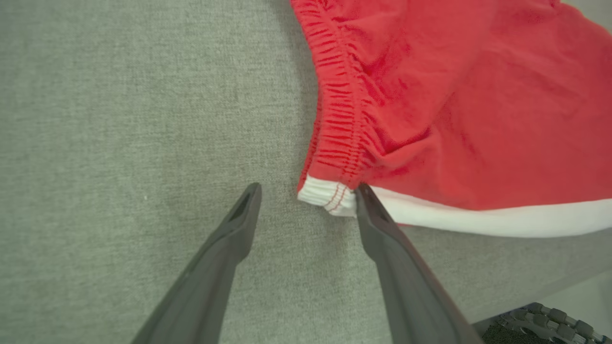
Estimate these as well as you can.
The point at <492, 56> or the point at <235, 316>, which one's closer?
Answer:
the point at <235, 316>
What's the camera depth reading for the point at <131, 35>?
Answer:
roughly 10.7 cm
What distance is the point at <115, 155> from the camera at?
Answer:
roughly 9.6 cm
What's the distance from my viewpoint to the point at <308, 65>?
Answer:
roughly 11.7 cm
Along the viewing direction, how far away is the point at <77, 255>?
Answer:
roughly 8.9 cm
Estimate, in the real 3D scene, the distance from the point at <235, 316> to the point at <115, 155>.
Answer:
roughly 8.5 cm
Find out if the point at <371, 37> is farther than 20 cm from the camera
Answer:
nope
